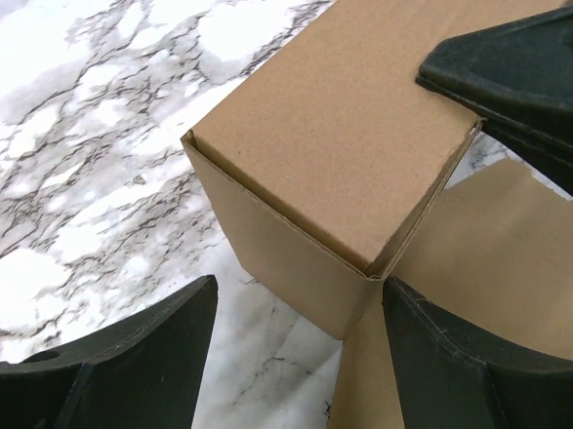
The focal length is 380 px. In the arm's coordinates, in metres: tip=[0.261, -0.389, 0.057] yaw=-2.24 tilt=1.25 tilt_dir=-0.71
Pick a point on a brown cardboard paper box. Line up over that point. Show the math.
Brown cardboard paper box: pixel (324, 161)
Where the gripper would land: (298, 286)
Offset right in the image ≈ 0.002 m
Offset up in the image ≈ 0.019 m
Image right, in the arm's axes = (cos(yaw), sin(yaw)) = (cos(-2.24), sin(-2.24)) = (-0.620, -0.784)
Image up, in the arm's axes = (-sin(yaw), cos(yaw)) = (0.784, -0.620)
Move = offset right × image right + offset up × image up = 0.002 × (-0.620, -0.784) + 0.019 × (0.784, -0.620) = (0.014, -0.013) m
New position = tip + move = (0.261, -0.389) + (0.014, -0.013) = (0.275, -0.402) m
Length of the move = √(0.014² + (-0.013)²) = 0.019 m
Already lined up (within 0.02 m)? 0.019 < 0.02, so yes
